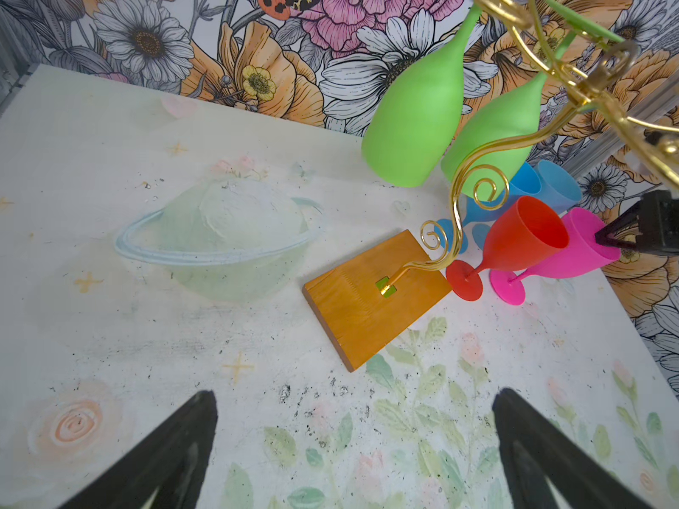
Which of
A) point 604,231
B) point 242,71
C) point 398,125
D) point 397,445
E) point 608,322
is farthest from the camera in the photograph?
point 608,322

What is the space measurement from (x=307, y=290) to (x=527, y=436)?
315 millimetres

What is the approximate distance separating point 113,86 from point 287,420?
54.1 centimetres

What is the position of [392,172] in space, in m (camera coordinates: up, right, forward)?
(0.078, 0.053, 0.283)

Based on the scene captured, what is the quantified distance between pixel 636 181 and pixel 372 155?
2.538 feet

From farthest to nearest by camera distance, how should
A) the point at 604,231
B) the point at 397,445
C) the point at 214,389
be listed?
the point at 604,231 → the point at 397,445 → the point at 214,389

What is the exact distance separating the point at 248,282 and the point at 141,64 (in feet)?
1.319

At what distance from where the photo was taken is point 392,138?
26.0 centimetres

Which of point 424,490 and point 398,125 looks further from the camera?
point 424,490

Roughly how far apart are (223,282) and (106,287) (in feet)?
0.388

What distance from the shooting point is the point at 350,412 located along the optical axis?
345mm

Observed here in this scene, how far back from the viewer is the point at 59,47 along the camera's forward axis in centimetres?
45.9

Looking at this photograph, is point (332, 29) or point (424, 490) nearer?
point (424, 490)

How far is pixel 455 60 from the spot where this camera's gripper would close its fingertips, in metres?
0.246

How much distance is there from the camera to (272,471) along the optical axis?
300 mm

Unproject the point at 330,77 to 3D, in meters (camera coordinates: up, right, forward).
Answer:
(0.307, -0.016, 0.524)

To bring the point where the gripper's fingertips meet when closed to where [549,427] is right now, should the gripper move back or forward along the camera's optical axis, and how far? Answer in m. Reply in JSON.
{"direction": "back", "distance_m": 0.021}

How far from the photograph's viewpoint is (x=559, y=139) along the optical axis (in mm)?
694

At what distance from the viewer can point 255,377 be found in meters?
0.335

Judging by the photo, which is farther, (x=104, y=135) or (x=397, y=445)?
(x=104, y=135)

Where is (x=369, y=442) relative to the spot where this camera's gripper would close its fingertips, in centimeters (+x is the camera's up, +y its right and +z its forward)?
(-15.5, 3.1, 24.1)

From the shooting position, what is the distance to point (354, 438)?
1.094 feet

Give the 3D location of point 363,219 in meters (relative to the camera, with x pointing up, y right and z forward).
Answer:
(0.058, 0.042, 0.495)

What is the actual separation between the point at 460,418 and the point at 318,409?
19.4 cm

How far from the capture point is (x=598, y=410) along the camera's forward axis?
44.8cm

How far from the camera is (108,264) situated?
1.143 feet

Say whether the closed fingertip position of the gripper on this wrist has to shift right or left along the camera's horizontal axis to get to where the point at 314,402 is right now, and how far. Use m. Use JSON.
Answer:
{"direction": "left", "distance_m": 0.033}
